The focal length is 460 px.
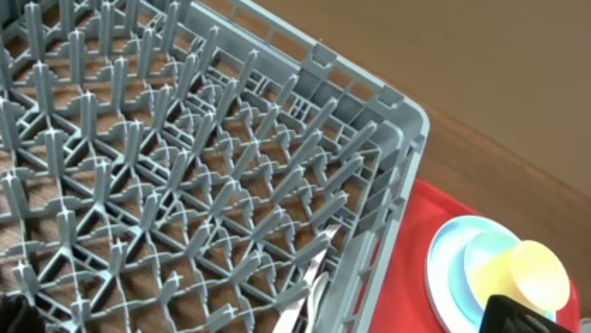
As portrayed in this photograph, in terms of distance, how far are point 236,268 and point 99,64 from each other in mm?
296

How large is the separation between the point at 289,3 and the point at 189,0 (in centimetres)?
16.8

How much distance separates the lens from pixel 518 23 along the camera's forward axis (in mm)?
581

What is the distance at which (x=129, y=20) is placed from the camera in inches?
21.78

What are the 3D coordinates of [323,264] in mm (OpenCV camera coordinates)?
(30, 108, 512)

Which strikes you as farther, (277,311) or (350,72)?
(350,72)

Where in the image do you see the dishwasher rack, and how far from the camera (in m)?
(164, 157), 0.505 m

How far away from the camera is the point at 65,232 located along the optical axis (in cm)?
40.4

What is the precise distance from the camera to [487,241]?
22.53 inches

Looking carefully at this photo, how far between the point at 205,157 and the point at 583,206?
23.34 inches

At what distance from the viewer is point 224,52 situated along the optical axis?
59.9 cm

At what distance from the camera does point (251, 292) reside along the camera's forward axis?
1.544ft

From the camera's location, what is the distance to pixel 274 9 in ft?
2.26

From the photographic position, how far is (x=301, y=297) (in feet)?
1.52

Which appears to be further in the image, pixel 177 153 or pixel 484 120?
pixel 484 120

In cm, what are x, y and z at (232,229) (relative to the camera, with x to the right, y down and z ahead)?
(-7.0, 6.8, 49.7)

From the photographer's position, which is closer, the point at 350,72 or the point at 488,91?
the point at 350,72

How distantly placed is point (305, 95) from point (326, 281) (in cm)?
24.7
